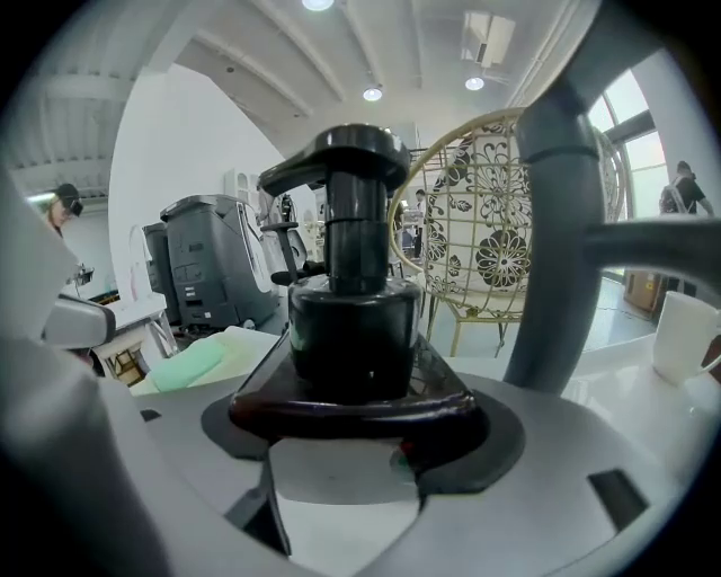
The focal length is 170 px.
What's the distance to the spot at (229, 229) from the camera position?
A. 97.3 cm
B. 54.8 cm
A
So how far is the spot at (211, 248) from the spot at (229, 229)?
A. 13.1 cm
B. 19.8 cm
B
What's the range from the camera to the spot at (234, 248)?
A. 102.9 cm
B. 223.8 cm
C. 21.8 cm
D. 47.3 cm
A
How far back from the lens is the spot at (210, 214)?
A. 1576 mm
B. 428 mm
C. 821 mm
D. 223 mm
C
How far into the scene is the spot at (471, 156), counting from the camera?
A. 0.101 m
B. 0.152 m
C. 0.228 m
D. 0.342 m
B
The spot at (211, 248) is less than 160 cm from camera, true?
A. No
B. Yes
B
